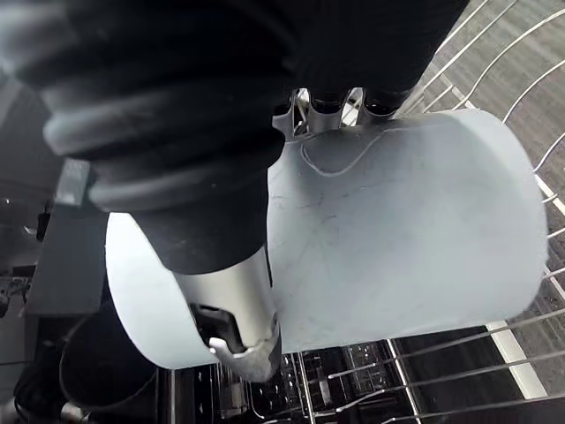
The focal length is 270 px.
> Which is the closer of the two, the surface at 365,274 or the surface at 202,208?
the surface at 202,208
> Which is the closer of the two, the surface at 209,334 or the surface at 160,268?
the surface at 209,334
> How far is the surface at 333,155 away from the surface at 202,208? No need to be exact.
around 6 centimetres
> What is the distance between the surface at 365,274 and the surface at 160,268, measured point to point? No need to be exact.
around 7 centimetres
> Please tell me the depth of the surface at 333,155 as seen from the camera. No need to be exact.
around 9 centimetres
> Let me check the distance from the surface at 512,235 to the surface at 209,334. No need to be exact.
around 10 centimetres
